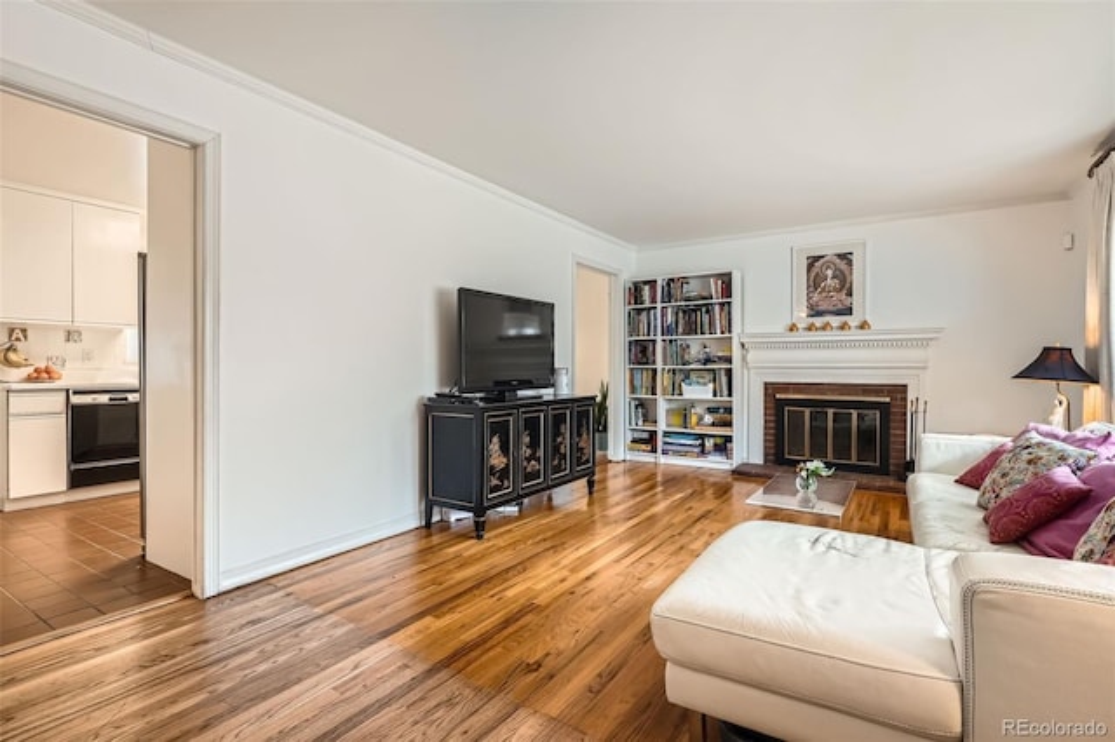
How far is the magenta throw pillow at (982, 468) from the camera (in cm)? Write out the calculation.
Opposite edges: (958, 484), (1010, 442)
True size ~ 34.1 cm
Size in pixels = sqrt((1010 - 958)**2 + (484 - 442)**2) = 67 px
Focal length ~ 560 px
Depth = focal length * true size / size in pixels = 560 * 34.1 / 67 = 285.0 cm
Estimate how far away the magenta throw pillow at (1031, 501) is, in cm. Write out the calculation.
Opposite edges: (989, 538), (1083, 481)
True size ~ 39.0 cm
Size in pixels = sqrt((1083 - 989)**2 + (538 - 481)**2) = 110 px
Depth = focal length * true size / size in pixels = 560 * 39.0 / 110 = 198.5 cm
